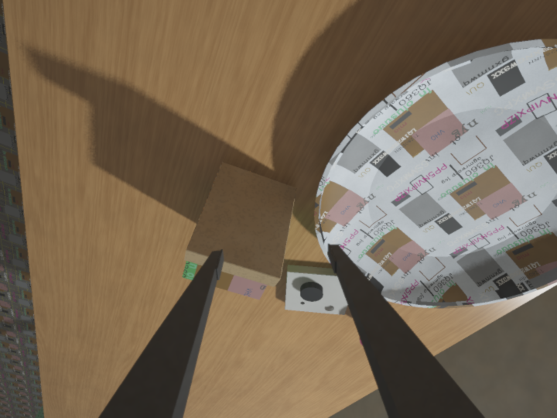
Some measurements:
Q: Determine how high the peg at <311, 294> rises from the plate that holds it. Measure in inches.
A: 0.3
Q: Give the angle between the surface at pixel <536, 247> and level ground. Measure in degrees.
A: 24
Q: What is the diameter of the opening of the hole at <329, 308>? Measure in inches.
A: 0.5
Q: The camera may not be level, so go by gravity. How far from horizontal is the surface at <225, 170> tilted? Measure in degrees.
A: 76
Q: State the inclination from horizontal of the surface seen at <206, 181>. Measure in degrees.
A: 0
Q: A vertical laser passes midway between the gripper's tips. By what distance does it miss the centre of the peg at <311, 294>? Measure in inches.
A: 7.0
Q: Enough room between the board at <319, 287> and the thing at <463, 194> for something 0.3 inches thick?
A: yes
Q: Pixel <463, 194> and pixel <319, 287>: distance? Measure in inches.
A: 6.5
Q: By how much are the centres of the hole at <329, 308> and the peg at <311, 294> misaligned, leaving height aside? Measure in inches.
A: 1.6
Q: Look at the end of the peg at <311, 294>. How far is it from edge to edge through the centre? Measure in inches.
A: 1.0
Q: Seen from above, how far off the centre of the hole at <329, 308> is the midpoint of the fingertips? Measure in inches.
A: 8.5
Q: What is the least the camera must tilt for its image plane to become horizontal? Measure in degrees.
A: 38
